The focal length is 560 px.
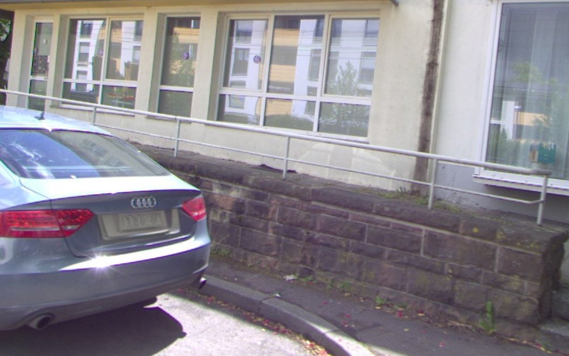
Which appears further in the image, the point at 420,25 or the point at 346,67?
the point at 346,67

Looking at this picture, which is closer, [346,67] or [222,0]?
[346,67]

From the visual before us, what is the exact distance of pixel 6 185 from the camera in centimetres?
329

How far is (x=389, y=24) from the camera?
831cm

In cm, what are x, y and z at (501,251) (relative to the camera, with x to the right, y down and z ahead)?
(163, 53, 408)

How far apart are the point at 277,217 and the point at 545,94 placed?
4.26 m

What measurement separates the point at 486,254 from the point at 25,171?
3257 millimetres

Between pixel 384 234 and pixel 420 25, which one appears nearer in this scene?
pixel 384 234

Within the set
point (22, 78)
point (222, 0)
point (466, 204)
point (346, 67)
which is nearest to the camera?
point (466, 204)

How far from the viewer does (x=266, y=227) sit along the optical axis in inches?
211

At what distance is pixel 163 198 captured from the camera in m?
3.72

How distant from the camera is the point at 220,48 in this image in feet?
34.2

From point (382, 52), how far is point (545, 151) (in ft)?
9.23

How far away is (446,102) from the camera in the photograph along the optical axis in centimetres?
797

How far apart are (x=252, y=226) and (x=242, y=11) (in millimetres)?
5648

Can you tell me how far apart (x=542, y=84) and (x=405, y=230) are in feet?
13.1

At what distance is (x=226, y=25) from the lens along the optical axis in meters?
10.5

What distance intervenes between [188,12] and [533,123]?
21.9 feet

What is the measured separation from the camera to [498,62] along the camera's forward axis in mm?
7114

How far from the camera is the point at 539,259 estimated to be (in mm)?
3900

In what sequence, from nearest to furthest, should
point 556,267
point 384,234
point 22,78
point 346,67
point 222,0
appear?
1. point 556,267
2. point 384,234
3. point 346,67
4. point 222,0
5. point 22,78

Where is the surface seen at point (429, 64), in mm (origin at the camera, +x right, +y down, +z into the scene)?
(2131, -1589, 7947)

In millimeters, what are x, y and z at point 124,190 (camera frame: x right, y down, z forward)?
(-987, 69, 3589)
